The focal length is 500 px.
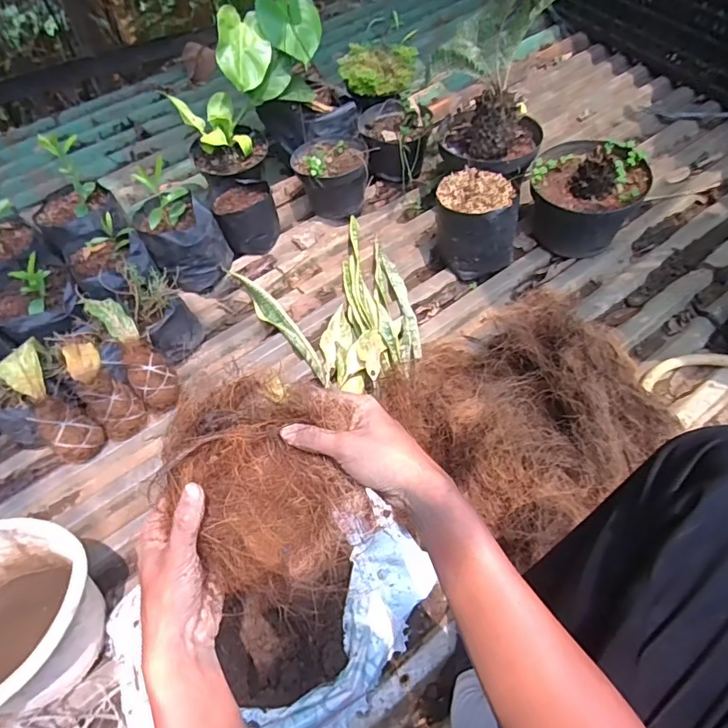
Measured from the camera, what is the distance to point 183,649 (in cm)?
37.2

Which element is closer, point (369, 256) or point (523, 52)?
point (369, 256)

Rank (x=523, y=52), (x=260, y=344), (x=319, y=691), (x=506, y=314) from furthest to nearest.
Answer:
1. (x=523, y=52)
2. (x=260, y=344)
3. (x=506, y=314)
4. (x=319, y=691)

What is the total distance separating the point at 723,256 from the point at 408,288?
65.7 cm

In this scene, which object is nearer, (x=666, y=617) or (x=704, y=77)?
(x=666, y=617)

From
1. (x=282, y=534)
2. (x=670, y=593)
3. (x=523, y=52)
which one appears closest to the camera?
(x=670, y=593)

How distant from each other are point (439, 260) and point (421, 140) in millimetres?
312

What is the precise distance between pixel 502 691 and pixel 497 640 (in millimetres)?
33

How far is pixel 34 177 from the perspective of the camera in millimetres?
1321

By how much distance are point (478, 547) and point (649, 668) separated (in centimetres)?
13.6

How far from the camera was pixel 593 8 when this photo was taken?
1527mm

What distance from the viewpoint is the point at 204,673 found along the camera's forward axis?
37.3cm

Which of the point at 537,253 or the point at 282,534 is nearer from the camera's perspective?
the point at 282,534

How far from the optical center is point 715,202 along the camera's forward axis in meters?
1.132

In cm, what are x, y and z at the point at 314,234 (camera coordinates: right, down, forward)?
(-11.4, -29.8, 114.0)

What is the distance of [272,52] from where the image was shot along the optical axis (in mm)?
1013

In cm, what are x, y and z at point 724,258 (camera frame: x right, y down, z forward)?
(74.5, -21.8, 102.4)

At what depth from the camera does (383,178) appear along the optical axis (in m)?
1.189

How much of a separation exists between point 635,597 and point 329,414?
268 millimetres

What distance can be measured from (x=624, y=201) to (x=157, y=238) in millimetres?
899

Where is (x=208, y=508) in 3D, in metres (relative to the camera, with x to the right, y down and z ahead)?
(-0.125, 0.116, 0.400)

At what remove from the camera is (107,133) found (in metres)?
1.407

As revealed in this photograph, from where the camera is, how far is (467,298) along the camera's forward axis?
39.42 inches
